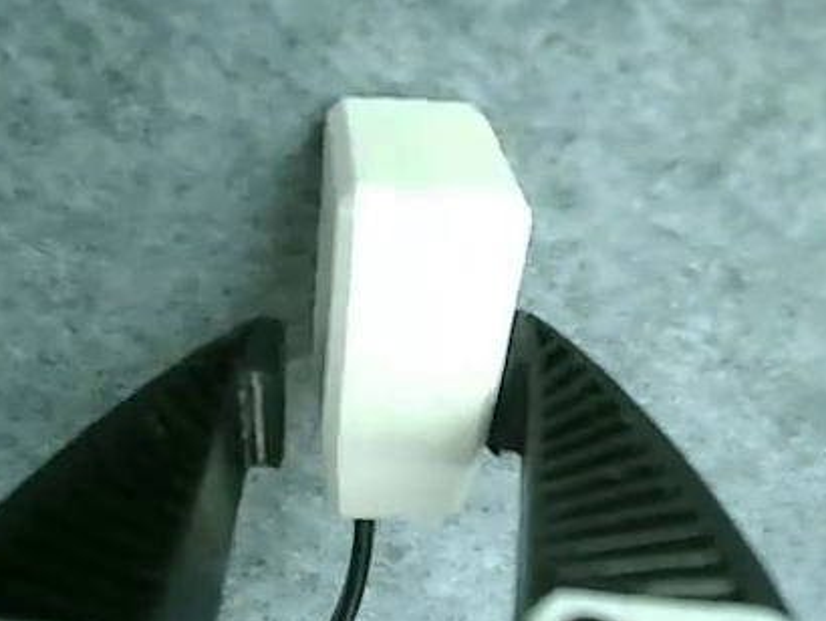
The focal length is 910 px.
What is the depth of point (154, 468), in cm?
9.5
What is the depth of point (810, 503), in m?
0.166
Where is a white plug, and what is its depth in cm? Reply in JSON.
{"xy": [424, 259], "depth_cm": 9.9}
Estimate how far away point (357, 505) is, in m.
0.119
